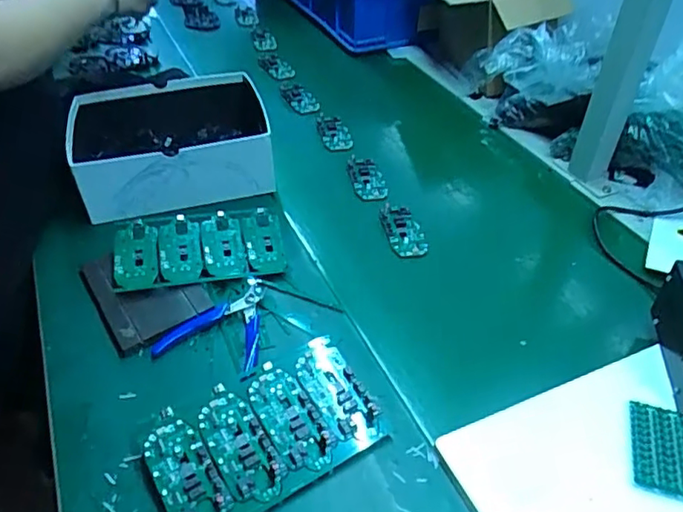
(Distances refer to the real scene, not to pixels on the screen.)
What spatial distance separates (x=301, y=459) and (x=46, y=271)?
375 millimetres

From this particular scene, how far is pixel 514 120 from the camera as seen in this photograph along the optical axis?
973mm

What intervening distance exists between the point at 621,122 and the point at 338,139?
1.291 ft

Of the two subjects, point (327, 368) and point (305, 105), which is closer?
point (327, 368)

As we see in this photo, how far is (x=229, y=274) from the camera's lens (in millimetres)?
624

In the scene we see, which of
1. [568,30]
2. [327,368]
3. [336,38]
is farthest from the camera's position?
[336,38]

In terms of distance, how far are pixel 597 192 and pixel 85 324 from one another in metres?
0.676

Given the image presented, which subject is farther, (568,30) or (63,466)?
(568,30)

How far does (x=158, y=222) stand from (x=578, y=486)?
0.480 meters

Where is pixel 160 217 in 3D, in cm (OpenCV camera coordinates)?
(-20.1, -4.3, 65.0)

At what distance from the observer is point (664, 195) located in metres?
0.784

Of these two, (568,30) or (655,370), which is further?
(568,30)

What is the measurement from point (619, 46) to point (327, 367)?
21.39 inches

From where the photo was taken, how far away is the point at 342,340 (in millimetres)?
573

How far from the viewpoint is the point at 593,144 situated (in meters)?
0.802

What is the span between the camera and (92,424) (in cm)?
50.4

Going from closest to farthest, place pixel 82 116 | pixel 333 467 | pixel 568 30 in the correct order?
pixel 333 467 < pixel 82 116 < pixel 568 30

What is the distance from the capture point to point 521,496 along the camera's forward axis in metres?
0.457

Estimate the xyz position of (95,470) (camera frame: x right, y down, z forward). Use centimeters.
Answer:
(-20.0, 17.5, 47.5)

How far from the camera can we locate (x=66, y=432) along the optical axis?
500mm

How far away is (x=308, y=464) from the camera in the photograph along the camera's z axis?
47.6 cm

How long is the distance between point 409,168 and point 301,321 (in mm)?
613

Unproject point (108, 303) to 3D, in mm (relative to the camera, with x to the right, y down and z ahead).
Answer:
(-236, 48, 591)
